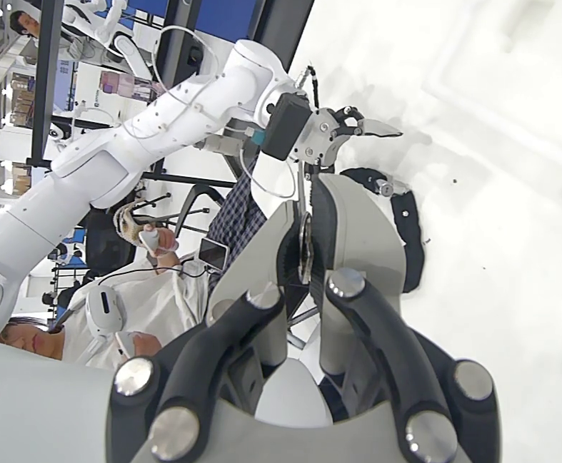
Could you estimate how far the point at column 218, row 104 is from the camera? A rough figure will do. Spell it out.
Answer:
Four hundred eighty-five millimetres.
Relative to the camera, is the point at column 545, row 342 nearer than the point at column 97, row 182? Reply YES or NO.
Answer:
YES.
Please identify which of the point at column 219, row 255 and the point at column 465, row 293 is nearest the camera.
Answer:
The point at column 465, row 293.
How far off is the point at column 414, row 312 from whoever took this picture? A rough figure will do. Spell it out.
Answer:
Four hundred forty millimetres.
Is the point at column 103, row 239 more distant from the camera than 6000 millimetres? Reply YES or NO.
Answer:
NO.
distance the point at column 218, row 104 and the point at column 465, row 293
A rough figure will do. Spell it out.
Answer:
Four hundred eleven millimetres.
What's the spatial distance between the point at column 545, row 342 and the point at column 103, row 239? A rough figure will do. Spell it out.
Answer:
Two thousand seven hundred forty-one millimetres.
